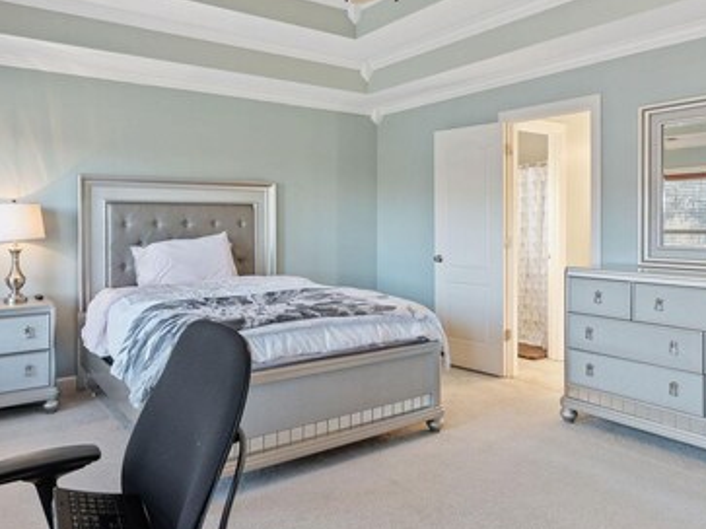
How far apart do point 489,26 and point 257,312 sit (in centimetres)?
260

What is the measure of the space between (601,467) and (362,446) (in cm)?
132

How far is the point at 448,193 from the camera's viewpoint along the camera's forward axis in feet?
17.4

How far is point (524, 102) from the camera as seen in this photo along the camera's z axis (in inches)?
183

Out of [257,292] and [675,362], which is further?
[257,292]

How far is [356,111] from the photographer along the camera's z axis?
5915 mm

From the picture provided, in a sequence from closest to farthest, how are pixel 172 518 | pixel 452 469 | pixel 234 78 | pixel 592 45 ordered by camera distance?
pixel 172 518 < pixel 452 469 < pixel 592 45 < pixel 234 78

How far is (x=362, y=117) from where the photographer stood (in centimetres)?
598

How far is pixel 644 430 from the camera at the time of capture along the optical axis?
3.61 metres

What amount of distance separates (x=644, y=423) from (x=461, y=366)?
6.36 ft

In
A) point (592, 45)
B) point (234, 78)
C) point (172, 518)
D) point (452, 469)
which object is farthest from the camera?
point (234, 78)

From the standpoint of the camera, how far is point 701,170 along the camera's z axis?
3.64 metres

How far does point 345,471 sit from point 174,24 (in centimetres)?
330

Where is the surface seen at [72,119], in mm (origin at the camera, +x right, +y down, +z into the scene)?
(-2101, -1095, 4419)

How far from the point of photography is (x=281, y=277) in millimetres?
4931

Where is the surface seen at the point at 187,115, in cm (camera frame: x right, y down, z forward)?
(-139, -126, 494)

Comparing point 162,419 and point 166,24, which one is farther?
point 166,24

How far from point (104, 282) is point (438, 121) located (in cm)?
318

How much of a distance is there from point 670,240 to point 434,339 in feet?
5.38

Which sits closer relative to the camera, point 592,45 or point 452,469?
point 452,469

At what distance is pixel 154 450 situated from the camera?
1560 mm

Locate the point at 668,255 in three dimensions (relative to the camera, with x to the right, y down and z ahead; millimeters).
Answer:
(2015, -64, 3797)

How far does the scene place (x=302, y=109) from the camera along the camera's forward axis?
5.57m
